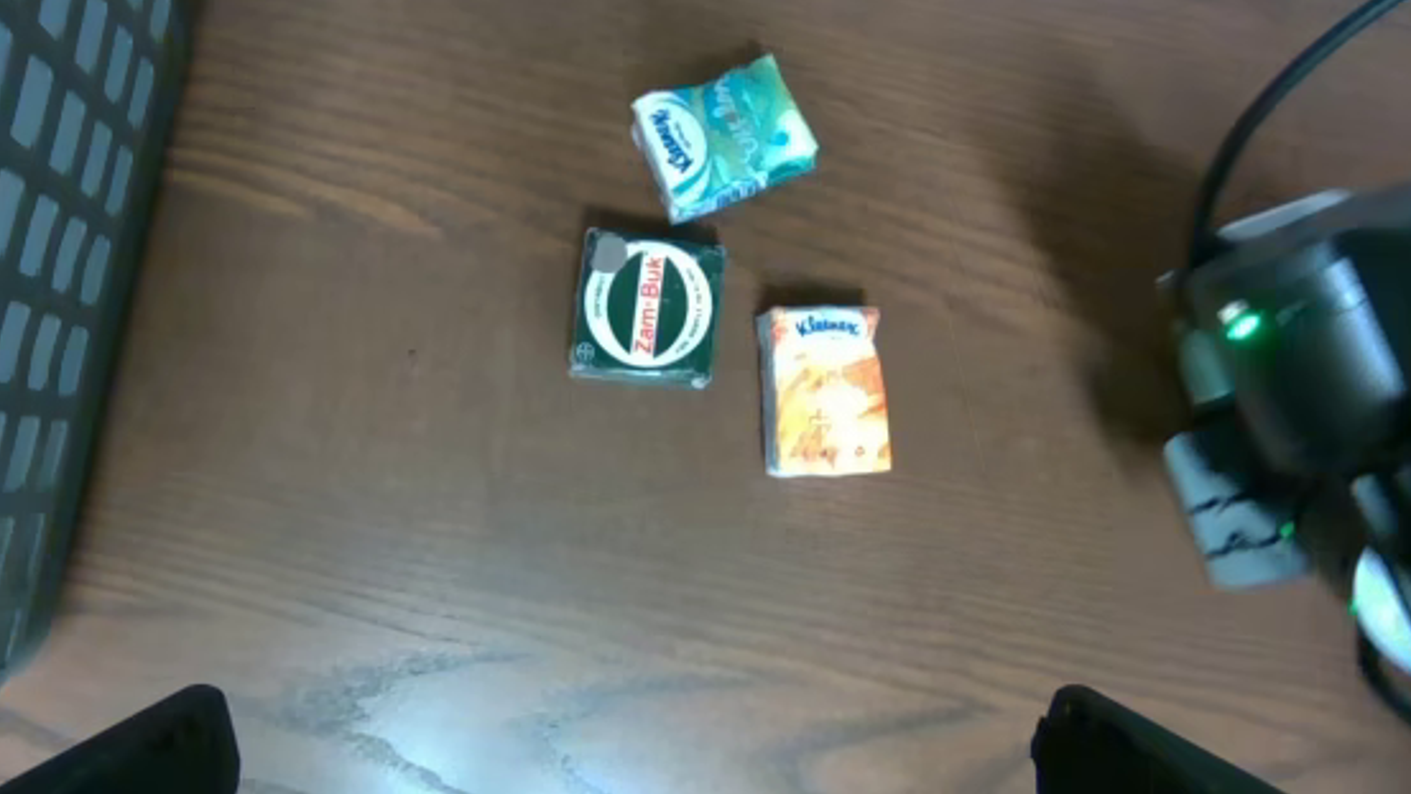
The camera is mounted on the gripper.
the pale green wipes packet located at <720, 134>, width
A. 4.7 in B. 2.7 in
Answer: B
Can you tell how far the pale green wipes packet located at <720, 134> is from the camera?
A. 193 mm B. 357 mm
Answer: B
